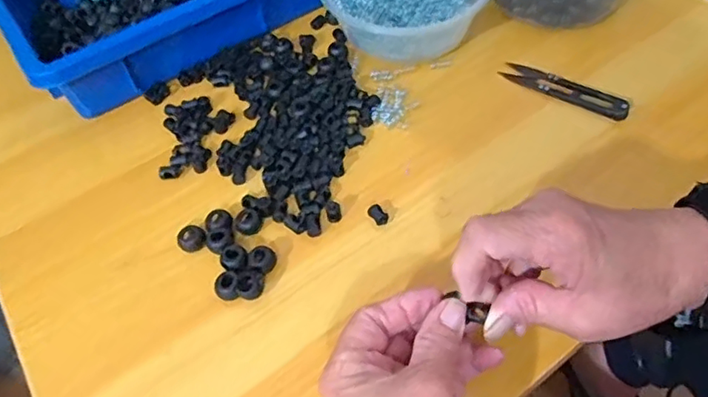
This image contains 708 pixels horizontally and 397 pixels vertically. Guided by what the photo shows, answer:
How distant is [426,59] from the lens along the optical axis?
1.552 feet

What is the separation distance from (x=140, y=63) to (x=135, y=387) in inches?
10.70

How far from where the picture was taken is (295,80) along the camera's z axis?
0.467 m

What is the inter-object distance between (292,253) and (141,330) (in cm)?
9.9

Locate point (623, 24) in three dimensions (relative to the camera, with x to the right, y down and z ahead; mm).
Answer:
(246, -158, 501)

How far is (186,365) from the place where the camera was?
0.331 m

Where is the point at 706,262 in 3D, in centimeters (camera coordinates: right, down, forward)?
(15.7, 2.8, 25.0)

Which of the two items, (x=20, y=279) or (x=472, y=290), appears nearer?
(x=472, y=290)

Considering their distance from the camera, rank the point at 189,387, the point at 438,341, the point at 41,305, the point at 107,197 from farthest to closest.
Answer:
the point at 107,197, the point at 41,305, the point at 189,387, the point at 438,341

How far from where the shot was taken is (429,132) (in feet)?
1.396

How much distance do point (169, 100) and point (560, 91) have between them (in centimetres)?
31.5

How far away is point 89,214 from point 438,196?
9.67 inches

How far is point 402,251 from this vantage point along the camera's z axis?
0.364 meters

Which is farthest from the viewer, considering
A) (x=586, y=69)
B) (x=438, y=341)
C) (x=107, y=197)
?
(x=586, y=69)

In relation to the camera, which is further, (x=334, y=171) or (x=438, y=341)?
(x=334, y=171)

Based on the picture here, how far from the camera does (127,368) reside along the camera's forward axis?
332 millimetres

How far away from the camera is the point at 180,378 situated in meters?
0.326

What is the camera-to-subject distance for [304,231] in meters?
0.381

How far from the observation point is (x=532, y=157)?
1.320 ft

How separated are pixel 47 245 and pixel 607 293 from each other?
1.159 feet

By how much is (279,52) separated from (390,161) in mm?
154

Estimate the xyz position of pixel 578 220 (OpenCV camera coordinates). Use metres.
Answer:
(0.099, 0.010, 0.249)

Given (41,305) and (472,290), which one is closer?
(472,290)
